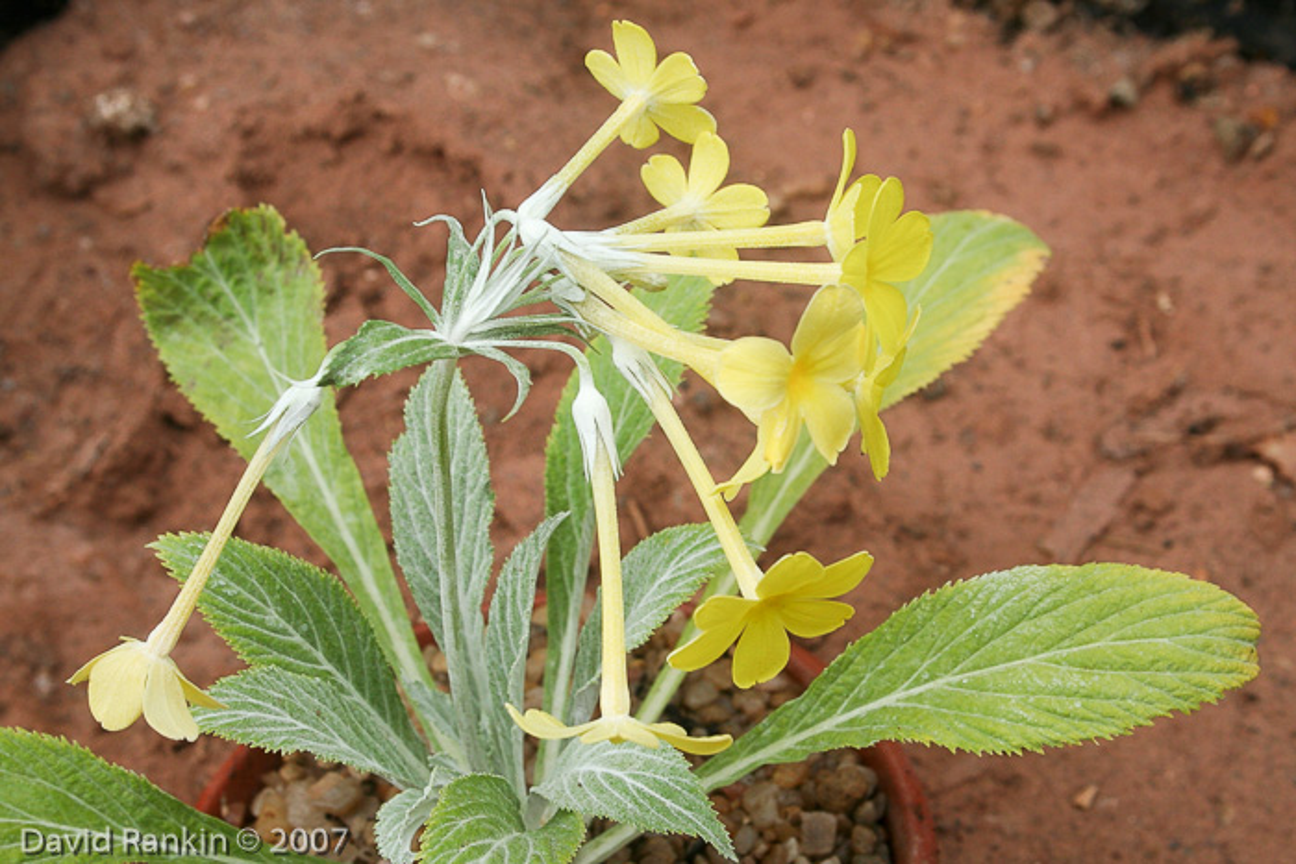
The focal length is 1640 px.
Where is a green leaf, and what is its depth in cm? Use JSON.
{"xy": [1017, 665], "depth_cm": 20.3}
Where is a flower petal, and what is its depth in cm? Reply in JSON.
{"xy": [830, 333], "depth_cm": 15.3}
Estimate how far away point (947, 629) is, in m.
0.210
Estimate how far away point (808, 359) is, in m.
0.154
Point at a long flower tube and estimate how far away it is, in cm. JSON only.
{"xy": [611, 641], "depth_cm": 16.8}
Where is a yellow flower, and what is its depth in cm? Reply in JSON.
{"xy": [619, 731], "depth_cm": 16.1}
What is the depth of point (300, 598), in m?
0.209
